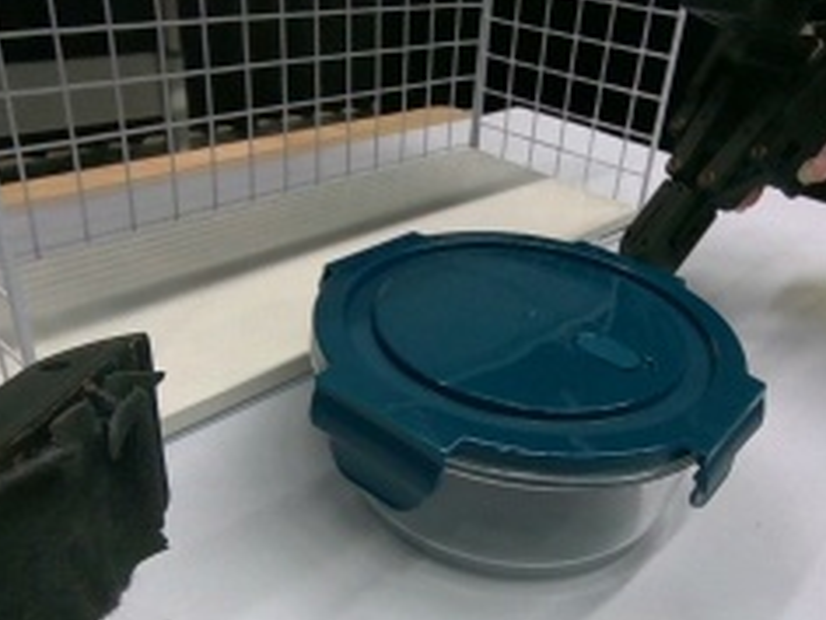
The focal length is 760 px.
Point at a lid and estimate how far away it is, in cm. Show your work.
Location: (530, 359)
Edge pixels: (320, 371), (743, 371)
Span in the image = 743 - 320 = 423 px
True span ≈ 14.0 cm
Distance = focal length * true span / span in the image = 760 * 14.0 / 423 = 25.2 cm
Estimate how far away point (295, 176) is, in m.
0.549
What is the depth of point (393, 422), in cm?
21.6
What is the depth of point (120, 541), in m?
0.079
